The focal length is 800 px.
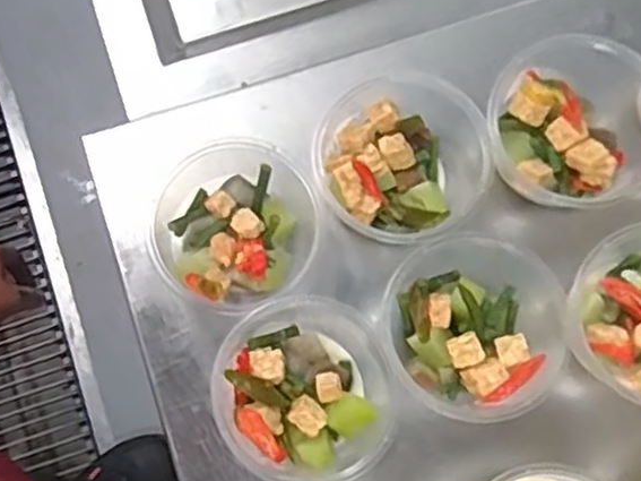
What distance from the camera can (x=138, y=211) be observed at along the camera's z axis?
513 millimetres

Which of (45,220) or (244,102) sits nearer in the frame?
(244,102)

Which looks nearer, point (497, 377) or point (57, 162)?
point (497, 377)

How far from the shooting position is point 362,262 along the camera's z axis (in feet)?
1.744

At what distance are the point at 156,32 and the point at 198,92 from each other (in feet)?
0.207

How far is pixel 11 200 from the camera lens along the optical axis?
141.4 centimetres

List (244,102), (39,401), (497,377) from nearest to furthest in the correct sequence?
1. (497,377)
2. (244,102)
3. (39,401)

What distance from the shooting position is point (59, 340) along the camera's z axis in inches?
53.51

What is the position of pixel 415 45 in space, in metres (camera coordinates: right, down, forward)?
(0.063, -0.132, 0.555)

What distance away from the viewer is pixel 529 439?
52.1 cm

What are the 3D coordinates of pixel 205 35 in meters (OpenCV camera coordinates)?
(-0.083, -0.147, 0.569)

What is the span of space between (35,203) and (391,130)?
1.067 metres

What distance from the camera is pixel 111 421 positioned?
4.330 ft

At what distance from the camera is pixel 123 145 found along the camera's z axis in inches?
20.47

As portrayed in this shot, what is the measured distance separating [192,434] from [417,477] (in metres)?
0.140

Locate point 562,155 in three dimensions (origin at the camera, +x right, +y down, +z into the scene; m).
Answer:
(0.144, -0.051, 0.503)

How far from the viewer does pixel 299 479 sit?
438mm

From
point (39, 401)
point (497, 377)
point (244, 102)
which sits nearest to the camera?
point (497, 377)

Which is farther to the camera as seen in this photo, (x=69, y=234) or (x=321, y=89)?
(x=69, y=234)

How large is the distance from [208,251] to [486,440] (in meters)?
0.211

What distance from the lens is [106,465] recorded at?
4.120 ft

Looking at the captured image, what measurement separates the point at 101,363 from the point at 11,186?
375 mm

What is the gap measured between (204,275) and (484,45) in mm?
249
